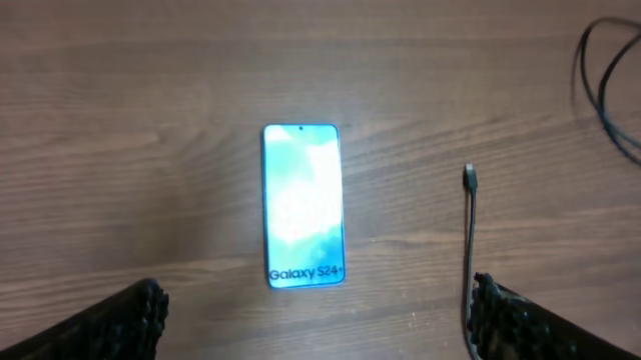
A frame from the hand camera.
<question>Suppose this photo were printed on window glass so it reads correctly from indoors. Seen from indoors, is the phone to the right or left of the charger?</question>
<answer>Left</answer>
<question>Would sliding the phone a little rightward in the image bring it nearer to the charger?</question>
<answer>Yes</answer>
